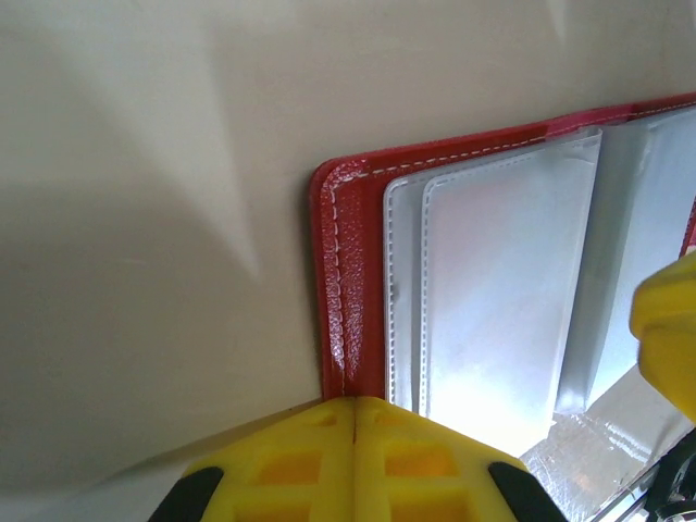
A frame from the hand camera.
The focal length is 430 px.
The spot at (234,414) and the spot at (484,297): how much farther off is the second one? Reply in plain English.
2.5 cm behind.
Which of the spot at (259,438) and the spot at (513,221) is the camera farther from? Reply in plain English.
The more distant is the spot at (513,221).
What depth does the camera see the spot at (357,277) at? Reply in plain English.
It's 8.0 cm away.
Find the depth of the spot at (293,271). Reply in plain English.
Roughly 7.5 cm from the viewpoint.
